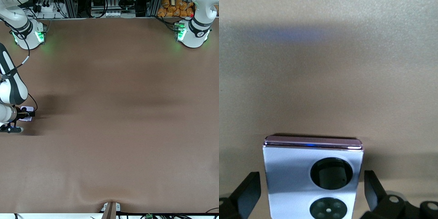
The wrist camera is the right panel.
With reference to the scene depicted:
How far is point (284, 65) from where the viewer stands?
113mm

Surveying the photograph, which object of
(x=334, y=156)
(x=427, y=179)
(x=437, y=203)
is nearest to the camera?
(x=437, y=203)

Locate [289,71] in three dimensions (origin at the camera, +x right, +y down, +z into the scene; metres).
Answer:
(-0.026, -0.025, 0.114)

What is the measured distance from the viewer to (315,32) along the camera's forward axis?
10.5cm

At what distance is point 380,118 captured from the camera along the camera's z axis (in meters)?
0.13

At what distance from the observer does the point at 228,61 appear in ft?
0.37

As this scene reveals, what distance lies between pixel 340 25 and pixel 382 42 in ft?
0.09

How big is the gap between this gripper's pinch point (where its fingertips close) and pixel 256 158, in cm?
5.3

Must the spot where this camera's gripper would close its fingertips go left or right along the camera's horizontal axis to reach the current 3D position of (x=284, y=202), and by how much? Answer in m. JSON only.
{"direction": "left", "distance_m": 0.022}

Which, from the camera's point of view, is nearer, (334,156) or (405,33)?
(405,33)

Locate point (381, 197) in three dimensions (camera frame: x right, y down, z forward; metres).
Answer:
(0.034, 0.056, 0.112)

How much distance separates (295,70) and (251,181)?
89 mm

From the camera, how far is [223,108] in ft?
0.41

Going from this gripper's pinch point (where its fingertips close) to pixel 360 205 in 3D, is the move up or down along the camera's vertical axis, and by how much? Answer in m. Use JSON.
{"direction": "down", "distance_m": 0.029}

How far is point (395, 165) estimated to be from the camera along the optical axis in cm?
14.4

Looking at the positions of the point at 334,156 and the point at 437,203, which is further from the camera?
the point at 334,156

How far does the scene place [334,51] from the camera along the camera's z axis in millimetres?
109

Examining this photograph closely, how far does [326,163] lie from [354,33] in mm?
87

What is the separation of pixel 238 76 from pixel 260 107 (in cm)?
2.5

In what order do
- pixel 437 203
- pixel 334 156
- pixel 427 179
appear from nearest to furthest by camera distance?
pixel 437 203, pixel 334 156, pixel 427 179

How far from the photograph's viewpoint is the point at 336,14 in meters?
0.10

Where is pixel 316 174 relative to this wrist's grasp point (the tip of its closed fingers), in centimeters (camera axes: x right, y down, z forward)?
(0.6, -1.3, -3.5)

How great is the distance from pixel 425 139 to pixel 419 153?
0.01 metres

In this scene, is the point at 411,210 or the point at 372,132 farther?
the point at 372,132

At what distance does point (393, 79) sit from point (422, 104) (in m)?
0.03

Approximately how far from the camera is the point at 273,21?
4.04 inches

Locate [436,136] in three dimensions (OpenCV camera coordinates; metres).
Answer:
(0.081, 0.020, 0.134)
